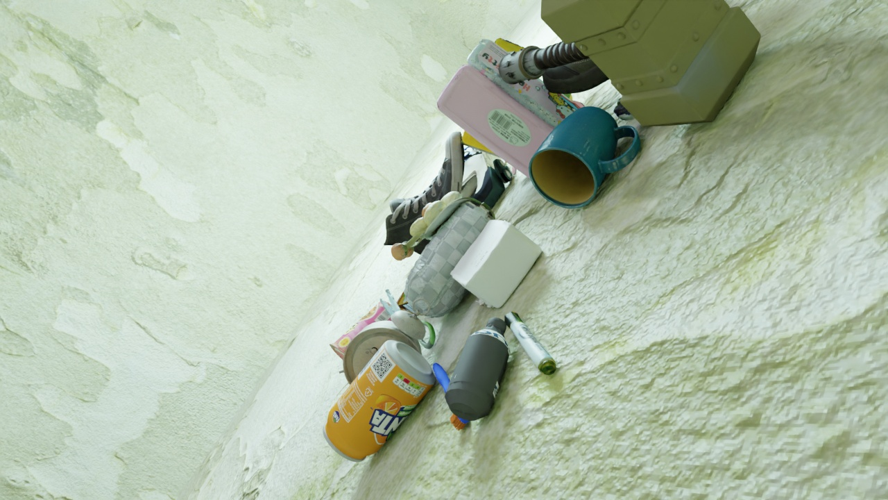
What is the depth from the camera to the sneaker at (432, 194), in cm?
111.2
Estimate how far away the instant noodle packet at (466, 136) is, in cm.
103.6
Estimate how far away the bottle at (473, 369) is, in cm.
62.2
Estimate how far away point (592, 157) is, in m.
0.69
